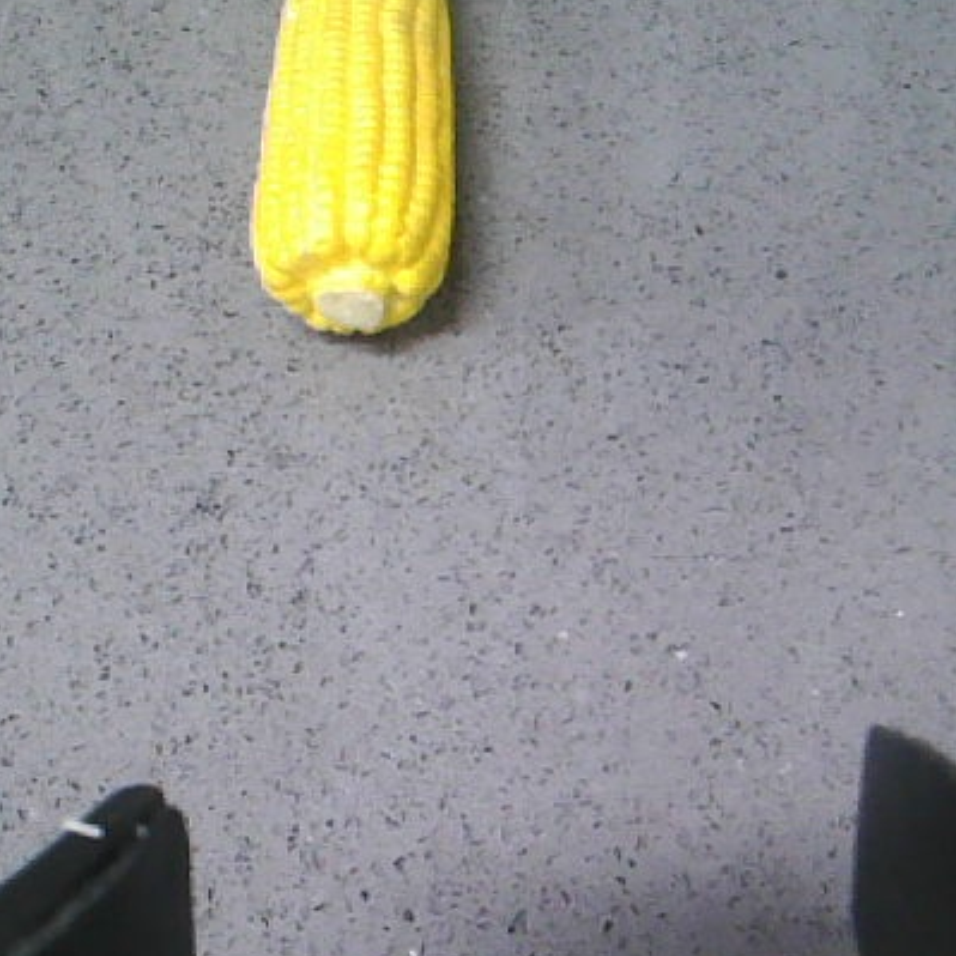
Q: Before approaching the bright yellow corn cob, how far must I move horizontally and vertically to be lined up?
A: 4.2 centimeters left, then 5.2 centimeters up
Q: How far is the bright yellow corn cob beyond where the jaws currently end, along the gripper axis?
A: 20.7 centimeters
